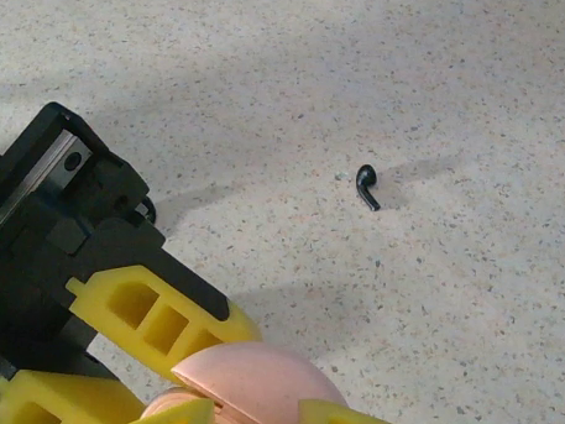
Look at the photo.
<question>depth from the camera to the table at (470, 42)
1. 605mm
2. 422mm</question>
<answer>2</answer>
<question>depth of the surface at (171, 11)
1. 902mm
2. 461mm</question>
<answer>2</answer>
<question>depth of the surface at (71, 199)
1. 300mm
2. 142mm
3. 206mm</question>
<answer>2</answer>
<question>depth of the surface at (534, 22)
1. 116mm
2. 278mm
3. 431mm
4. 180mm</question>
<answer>3</answer>
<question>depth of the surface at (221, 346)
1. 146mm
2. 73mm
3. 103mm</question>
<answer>3</answer>
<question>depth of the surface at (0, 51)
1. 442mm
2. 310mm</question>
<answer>1</answer>
